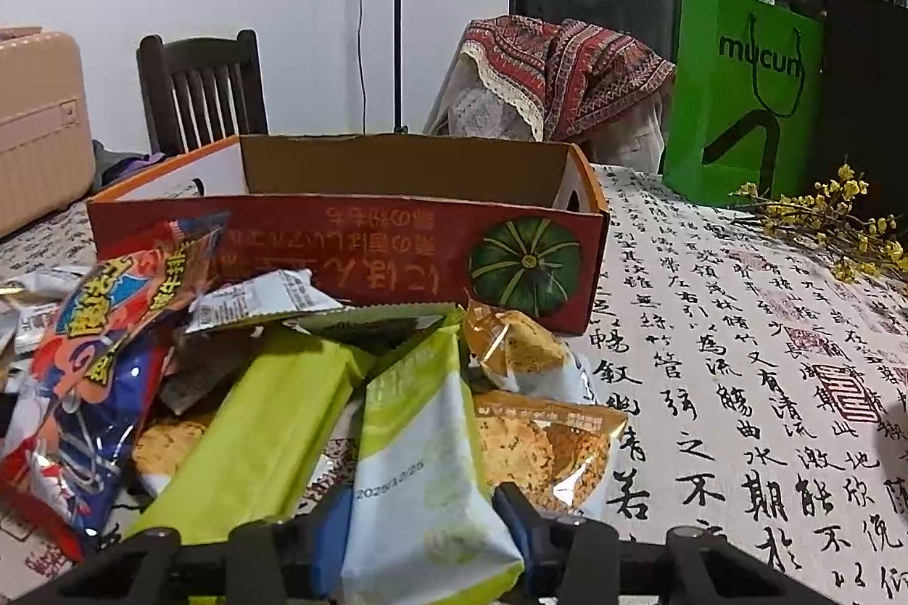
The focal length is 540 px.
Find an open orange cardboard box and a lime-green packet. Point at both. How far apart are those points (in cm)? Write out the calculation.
Open orange cardboard box: pixel (350, 253), depth ≈ 28.9 cm
Lime-green packet: pixel (263, 442), depth ≈ 17.4 cm
Difference across the image ≈ 8.9 cm
Depth difference = 28.9 - 17.4 = 11.5 cm
Total distance = sqrt(difference across the image^2 + depth difference^2) = sqrt(8.9^2 + 11.5^2) = 14.5 cm
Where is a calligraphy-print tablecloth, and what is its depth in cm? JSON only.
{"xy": [749, 355], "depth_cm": 28.0}
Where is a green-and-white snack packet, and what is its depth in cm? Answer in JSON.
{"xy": [423, 463], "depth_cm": 13.8}
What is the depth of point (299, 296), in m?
0.219
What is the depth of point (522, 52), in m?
1.087
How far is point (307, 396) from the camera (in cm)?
19.7
